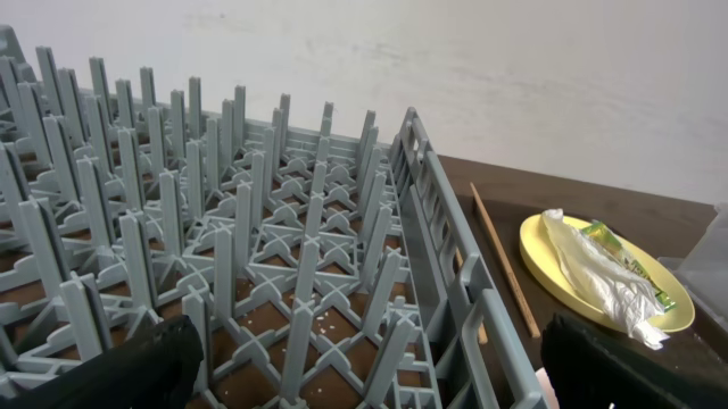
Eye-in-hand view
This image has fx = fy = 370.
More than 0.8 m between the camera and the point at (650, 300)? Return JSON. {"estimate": false}
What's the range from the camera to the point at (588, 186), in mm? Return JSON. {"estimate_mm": 658}
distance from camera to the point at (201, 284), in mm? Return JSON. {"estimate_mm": 278}
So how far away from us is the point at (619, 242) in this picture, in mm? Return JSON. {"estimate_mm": 440}
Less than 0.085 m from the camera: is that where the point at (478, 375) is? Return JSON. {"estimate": false}
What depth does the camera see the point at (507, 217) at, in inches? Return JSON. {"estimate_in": 19.3}
